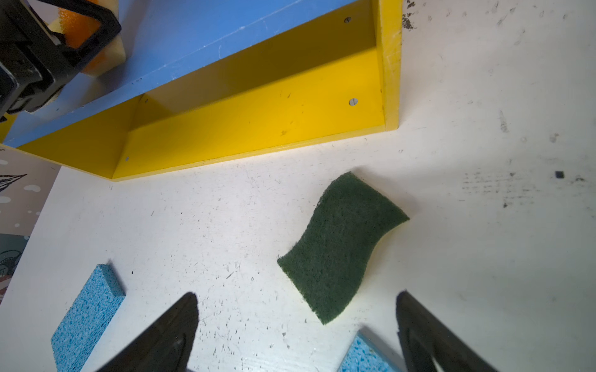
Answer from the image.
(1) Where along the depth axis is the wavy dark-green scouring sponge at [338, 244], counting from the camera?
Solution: Approx. 18.6 centimeters
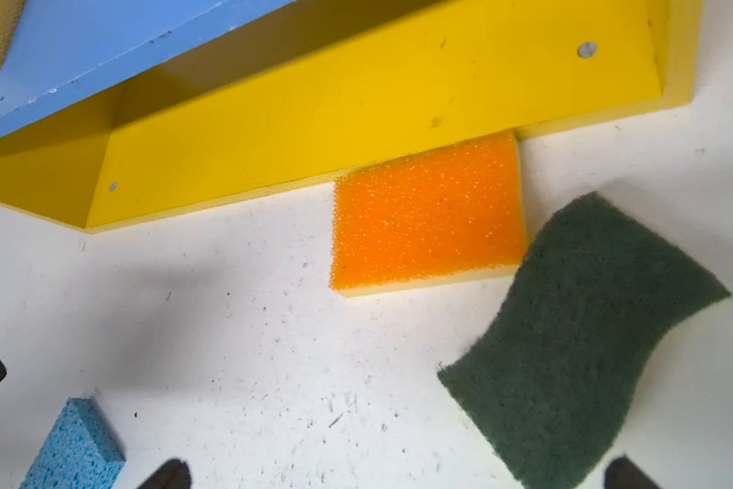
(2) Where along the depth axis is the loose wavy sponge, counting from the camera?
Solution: Approx. 19.0 centimeters
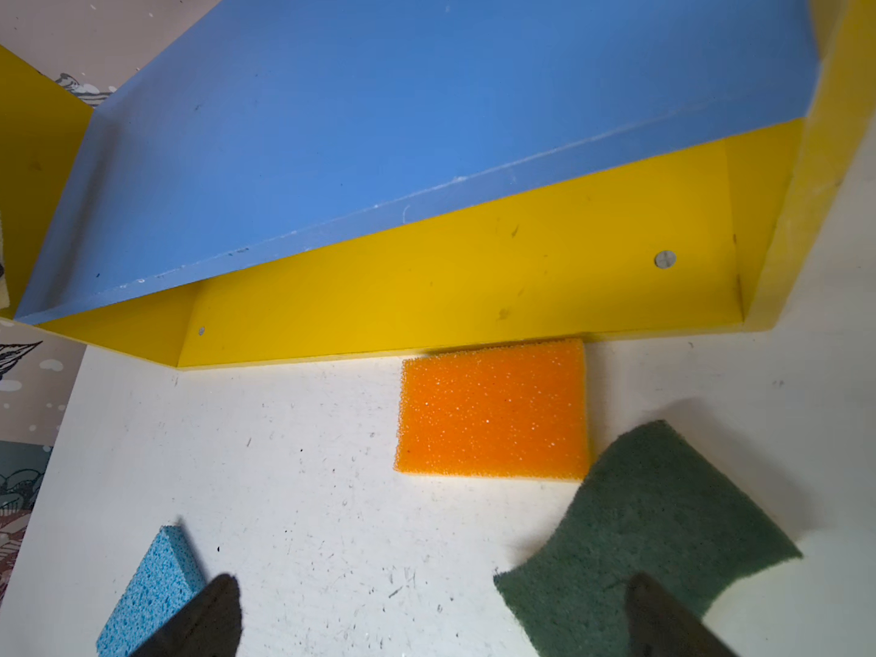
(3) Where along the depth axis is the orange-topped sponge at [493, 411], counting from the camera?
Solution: Approx. 23.3 centimeters
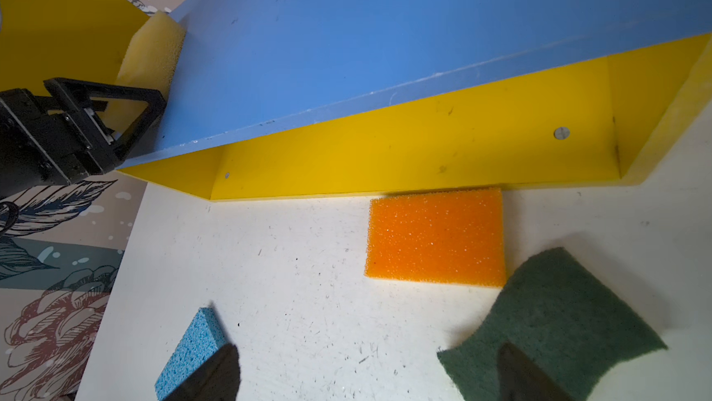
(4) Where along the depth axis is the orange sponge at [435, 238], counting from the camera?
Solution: Approx. 22.6 centimeters
